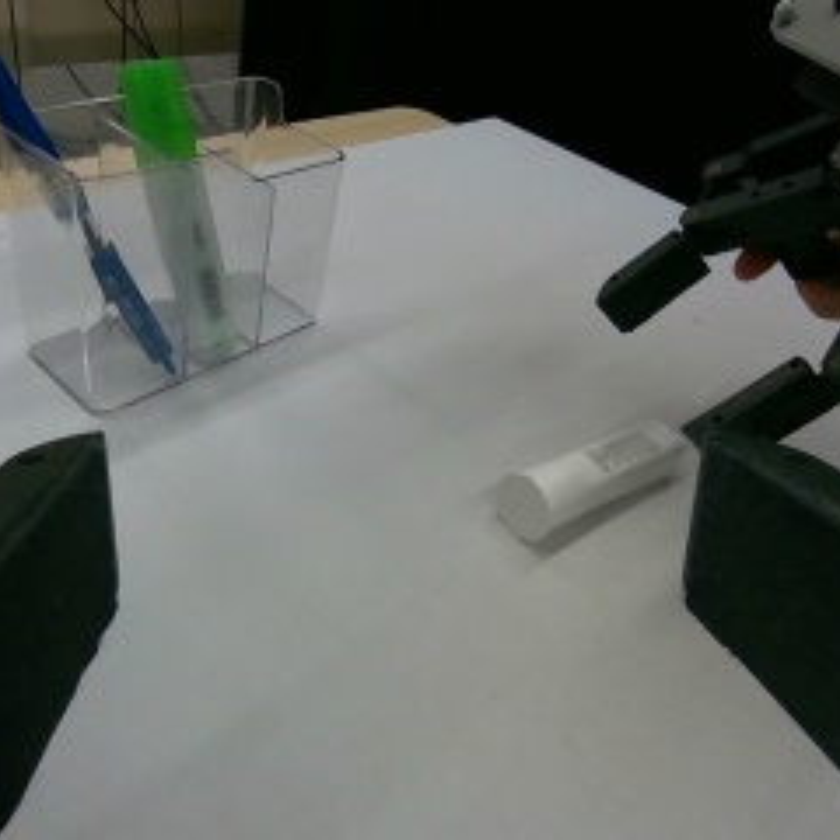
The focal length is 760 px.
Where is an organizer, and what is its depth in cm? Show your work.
Pixel: (204, 225)
Edges: (14, 267), (330, 223)
Span in pixels = sqrt((330 - 14)^2 + (267 - 223)^2) = 319 px
Real span ≈ 13.1 cm
Depth = focal length * real span / span in pixels = 760 * 13.1 / 319 = 31.2 cm
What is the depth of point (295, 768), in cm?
20.9
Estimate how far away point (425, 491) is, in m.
0.300
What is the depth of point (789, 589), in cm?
8.1
